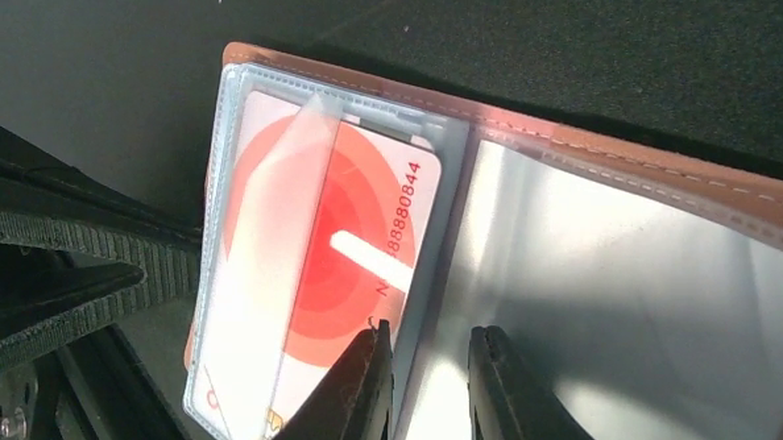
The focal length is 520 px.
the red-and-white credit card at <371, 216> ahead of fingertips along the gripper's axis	1.6 cm
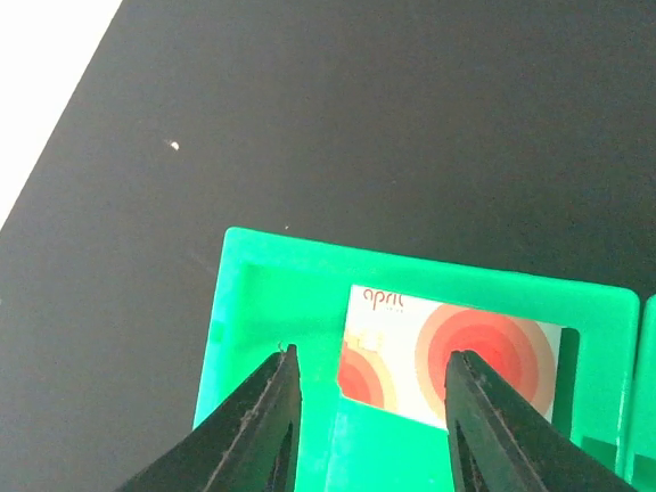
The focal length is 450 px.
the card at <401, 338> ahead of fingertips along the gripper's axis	7.5 cm
